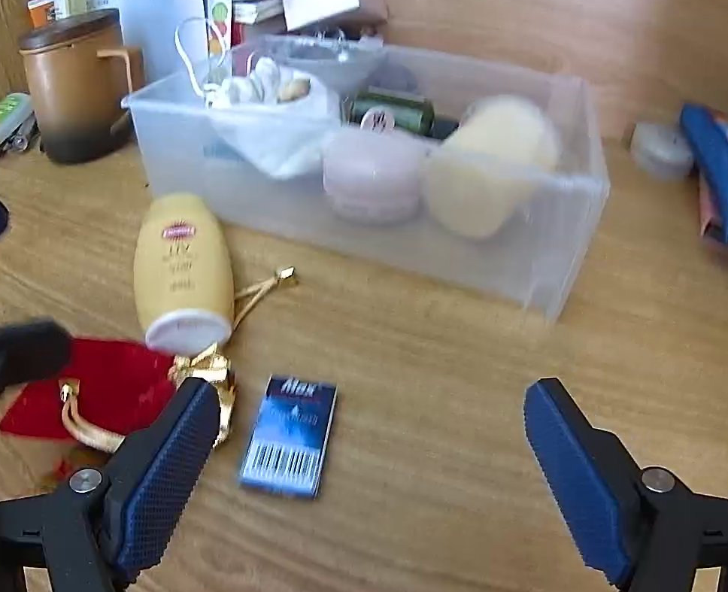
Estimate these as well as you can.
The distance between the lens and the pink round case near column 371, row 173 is 202 mm.
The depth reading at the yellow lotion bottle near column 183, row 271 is 193 mm.
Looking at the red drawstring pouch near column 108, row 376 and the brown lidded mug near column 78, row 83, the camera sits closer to the red drawstring pouch.
